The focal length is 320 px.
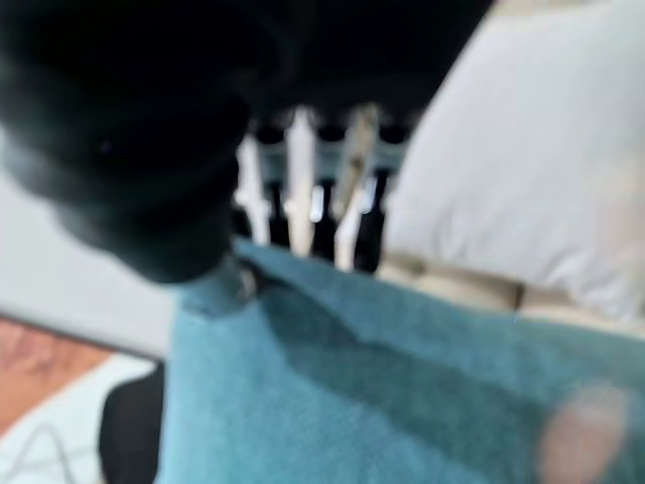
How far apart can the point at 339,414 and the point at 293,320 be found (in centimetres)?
2.8

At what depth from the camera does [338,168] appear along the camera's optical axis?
0.12 m

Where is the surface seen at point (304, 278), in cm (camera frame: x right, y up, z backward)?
(-0.1, -0.7, -10.0)

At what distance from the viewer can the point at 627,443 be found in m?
0.07

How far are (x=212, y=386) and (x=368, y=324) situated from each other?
0.163 feet

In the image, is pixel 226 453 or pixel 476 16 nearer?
pixel 476 16

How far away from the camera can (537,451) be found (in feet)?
0.24

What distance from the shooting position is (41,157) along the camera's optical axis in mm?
45

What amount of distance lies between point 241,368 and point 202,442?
0.075 feet

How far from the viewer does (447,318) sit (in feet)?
0.31

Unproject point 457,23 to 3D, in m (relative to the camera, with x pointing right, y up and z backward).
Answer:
(0.029, 0.045, -0.062)

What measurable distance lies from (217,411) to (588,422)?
0.308 feet

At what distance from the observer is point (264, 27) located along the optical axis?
0.159ft

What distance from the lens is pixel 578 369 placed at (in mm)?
83

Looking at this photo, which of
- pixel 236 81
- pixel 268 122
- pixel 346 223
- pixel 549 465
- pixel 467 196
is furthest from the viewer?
pixel 467 196

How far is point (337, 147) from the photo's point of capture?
11.2 centimetres

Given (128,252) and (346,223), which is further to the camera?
(346,223)

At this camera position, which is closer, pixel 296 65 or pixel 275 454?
pixel 296 65

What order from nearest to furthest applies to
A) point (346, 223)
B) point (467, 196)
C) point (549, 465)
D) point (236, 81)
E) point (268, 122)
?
point (236, 81) → point (549, 465) → point (268, 122) → point (346, 223) → point (467, 196)

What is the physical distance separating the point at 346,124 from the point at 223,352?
0.265 ft

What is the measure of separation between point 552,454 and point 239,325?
0.09 metres

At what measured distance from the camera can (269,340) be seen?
3.68 inches

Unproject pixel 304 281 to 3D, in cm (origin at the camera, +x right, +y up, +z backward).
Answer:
(-0.1, -0.8, -9.9)
